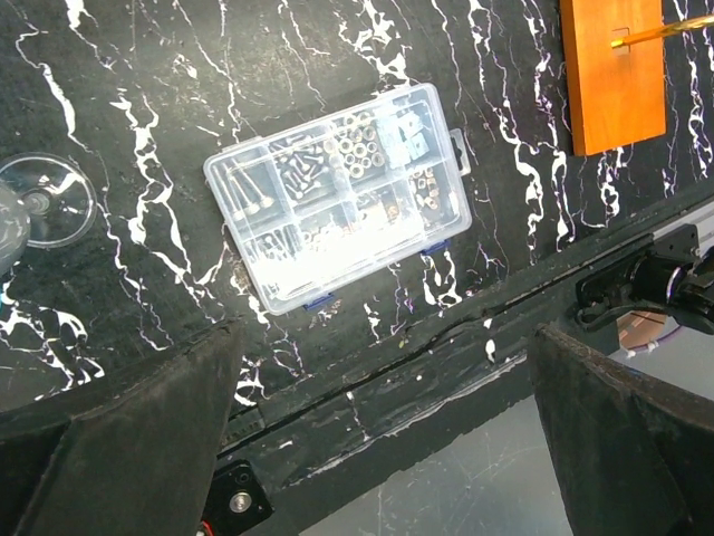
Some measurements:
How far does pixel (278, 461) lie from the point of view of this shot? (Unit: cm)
47.9 centimeters

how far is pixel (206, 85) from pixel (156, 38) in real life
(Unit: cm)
4.6 centimeters

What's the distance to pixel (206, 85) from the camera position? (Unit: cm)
38.9 centimeters

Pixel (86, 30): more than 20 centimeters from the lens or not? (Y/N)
Y

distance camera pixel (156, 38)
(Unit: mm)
372 millimeters

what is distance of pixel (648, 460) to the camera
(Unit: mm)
77 millimeters

